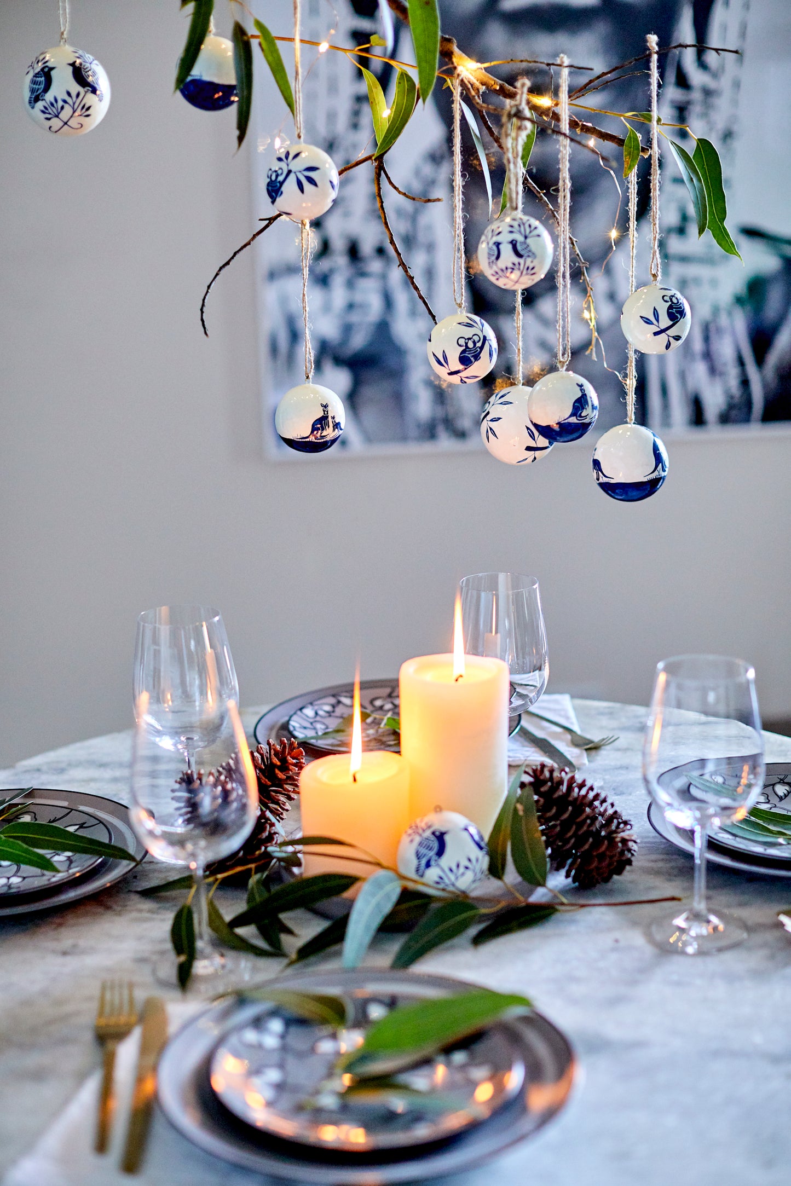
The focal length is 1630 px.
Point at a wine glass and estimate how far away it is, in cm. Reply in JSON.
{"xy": [702, 776], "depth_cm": 112.9}
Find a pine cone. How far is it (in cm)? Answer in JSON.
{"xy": [580, 827], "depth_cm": 122.4}
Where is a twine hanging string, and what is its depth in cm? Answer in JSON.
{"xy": [564, 226], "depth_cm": 128.5}
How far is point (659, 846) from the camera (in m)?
1.308
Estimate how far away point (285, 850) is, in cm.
123.2
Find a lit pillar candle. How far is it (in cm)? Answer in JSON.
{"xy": [455, 730], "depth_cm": 118.3}
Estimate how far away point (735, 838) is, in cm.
128.1
